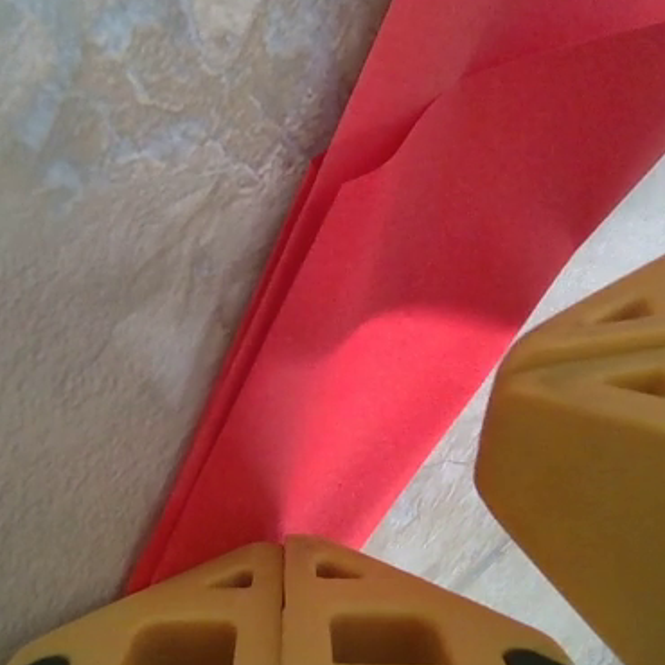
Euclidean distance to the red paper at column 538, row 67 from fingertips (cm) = 7.8
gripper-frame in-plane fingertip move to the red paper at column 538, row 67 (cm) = 3.6 to the right and 6.0 up
